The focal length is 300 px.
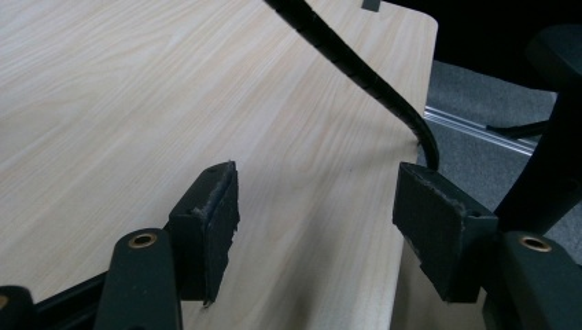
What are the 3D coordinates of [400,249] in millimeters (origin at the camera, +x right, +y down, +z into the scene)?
(61, 47, 167)

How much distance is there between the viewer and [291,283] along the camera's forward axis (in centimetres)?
14.9

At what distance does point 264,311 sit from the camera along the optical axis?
0.140m

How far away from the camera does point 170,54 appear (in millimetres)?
254

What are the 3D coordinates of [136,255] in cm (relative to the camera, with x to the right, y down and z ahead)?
(-3.2, 1.9, 6.2)

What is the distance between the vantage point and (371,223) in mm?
176

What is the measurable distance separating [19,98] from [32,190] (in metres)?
0.084

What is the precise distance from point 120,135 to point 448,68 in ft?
5.547

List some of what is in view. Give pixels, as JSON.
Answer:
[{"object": "black cable", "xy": [357, 70]}]

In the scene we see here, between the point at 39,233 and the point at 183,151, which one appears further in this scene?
the point at 183,151

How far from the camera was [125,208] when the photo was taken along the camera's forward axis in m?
0.163

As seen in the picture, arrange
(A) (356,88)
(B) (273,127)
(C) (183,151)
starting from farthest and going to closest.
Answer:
(A) (356,88) > (B) (273,127) > (C) (183,151)

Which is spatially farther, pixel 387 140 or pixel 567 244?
pixel 567 244

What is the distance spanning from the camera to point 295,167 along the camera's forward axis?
19.5 cm

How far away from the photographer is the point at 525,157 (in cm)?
117.5

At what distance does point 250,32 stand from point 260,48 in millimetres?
29

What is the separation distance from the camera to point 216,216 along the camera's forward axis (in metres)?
0.077

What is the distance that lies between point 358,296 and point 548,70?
0.771 ft
